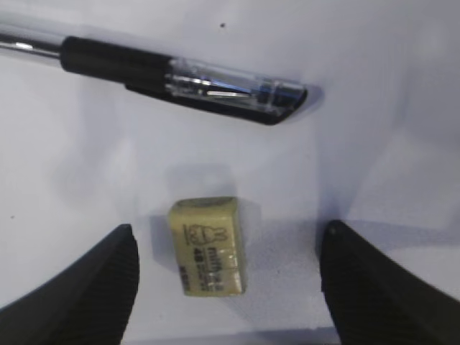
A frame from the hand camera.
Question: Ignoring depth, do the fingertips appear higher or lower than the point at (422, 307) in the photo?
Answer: higher

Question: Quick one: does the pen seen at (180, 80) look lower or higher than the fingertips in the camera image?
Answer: higher

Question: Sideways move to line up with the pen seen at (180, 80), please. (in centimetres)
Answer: left by 1.3 centimetres

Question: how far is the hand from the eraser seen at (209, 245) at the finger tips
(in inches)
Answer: ~0.4 inches

